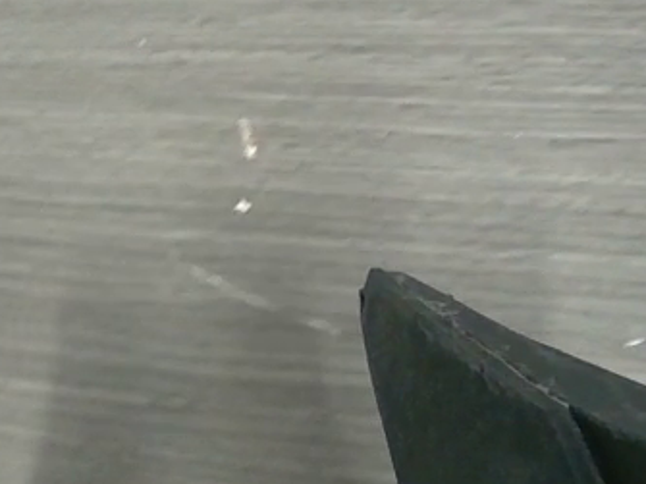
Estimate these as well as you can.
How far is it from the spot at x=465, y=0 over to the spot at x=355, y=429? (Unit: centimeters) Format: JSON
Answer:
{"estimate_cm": 10.8}
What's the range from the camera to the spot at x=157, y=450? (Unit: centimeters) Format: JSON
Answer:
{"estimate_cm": 18.3}
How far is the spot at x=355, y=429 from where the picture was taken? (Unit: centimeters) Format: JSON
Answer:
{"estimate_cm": 18.4}
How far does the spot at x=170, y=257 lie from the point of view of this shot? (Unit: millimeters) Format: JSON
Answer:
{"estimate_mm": 196}
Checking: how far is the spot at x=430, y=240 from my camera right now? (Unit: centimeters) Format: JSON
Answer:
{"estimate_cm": 19.7}
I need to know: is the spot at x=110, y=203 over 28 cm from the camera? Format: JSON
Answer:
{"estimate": false}
